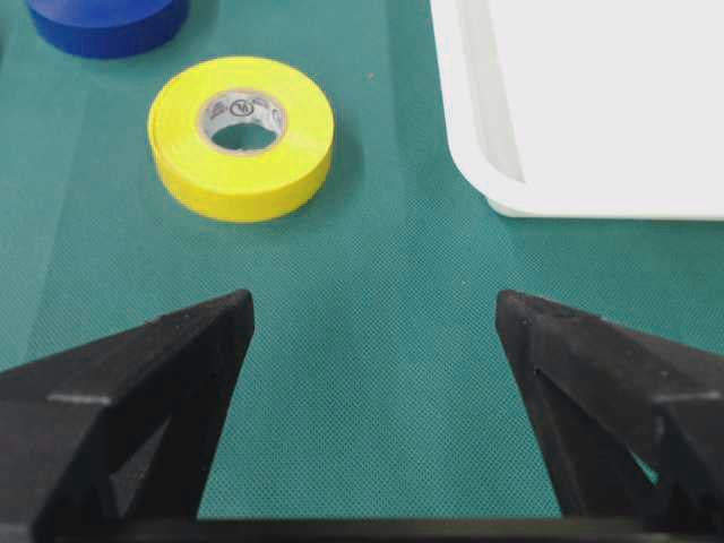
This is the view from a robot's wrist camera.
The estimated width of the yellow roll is 0.071 m.
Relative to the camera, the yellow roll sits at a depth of 0.290 m.
